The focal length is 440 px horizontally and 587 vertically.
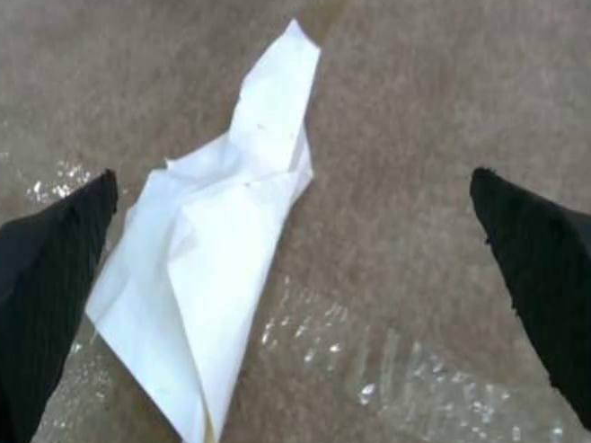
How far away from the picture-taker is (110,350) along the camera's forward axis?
0.803 feet

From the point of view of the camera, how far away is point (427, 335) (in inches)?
10.36

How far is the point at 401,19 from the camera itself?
1.421 feet

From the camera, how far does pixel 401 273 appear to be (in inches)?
11.30

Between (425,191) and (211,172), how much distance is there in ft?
0.499

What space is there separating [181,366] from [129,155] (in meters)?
0.193

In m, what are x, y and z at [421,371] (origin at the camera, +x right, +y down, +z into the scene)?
(0.069, 0.062, 0.251)

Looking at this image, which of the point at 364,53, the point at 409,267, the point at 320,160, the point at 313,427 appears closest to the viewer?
the point at 313,427

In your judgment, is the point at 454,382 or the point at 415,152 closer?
the point at 454,382

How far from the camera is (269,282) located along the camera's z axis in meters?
0.284

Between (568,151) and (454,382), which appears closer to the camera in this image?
(454,382)

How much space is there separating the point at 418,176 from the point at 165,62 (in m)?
0.244

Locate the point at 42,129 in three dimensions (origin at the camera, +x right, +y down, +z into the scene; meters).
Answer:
(-0.220, -0.060, 0.361)

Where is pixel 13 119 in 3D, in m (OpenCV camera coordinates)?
(-0.250, -0.068, 0.366)

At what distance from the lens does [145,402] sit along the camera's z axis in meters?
0.233

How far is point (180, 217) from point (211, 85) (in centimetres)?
18.9

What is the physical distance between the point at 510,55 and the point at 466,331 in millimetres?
235

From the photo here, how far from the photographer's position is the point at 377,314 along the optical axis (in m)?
0.272

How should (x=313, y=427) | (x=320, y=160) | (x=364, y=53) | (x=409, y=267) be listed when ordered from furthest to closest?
1. (x=364, y=53)
2. (x=320, y=160)
3. (x=409, y=267)
4. (x=313, y=427)

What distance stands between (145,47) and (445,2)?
12.09 inches

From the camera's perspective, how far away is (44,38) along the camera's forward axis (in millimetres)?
423

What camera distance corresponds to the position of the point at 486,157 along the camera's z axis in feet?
1.108

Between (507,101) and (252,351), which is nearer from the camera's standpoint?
(252,351)
